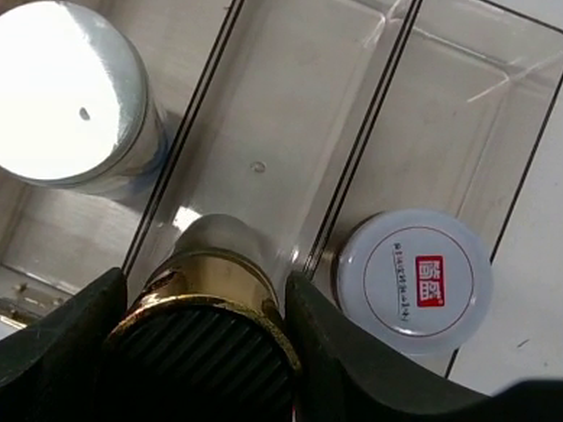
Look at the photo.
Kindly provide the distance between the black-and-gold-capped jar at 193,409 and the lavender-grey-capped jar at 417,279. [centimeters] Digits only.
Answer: 14.2
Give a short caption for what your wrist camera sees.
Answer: Gripper at a capped item above clear bins
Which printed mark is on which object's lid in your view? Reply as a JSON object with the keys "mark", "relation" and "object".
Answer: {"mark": "red square label with white characters", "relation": "on", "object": "pale round lid on the right"}
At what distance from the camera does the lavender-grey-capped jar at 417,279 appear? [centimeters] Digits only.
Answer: 22.8
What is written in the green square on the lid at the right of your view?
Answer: The square is red, with white Chinese-style characters.
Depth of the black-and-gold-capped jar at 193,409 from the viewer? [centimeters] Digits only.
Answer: 10.4
